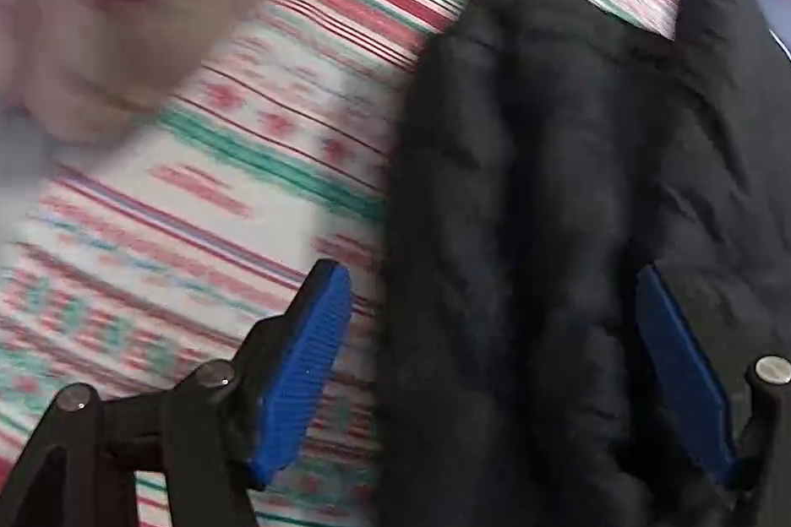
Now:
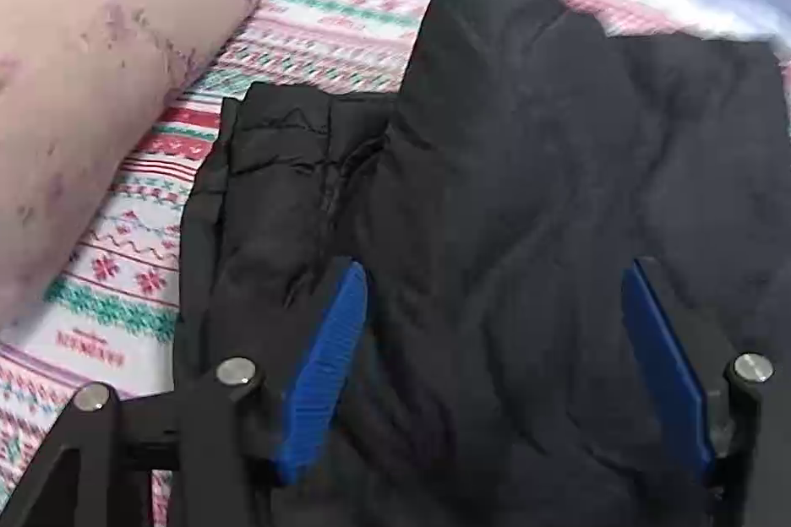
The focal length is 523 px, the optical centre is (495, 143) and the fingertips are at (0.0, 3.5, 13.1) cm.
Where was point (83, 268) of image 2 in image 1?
[195, 91]
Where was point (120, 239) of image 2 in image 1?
[246, 69]
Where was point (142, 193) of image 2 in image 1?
[274, 25]
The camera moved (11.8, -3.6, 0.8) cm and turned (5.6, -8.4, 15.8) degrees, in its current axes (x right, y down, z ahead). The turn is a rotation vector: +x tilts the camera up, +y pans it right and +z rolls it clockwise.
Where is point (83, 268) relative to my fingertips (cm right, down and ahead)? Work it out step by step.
Same point in image 1: (195, 91)
Lens distortion: too large to triangulate
Depth by eye ≈ 20.3 cm
Right of the camera ≈ -21.4 cm
Down from the camera ≈ 6.5 cm
Offset = (right, down, depth) - fingertips = (-21.4, 6.5, 20.3) - (0.0, 3.5, 13.1) = (-21.4, 3.0, 7.2) cm
Between the fingers? no
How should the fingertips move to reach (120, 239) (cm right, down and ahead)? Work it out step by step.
Same point in image 1: (246, 69)
Lens distortion: too large to triangulate
Depth by eye ≈ 22.2 cm
Right of the camera ≈ -19.9 cm
Down from the camera ≈ 5.1 cm
Offset = (right, down, depth) - fingertips = (-19.9, 5.1, 22.2) - (0.0, 3.5, 13.1) = (-19.9, 1.6, 9.1) cm
Between the fingers? no
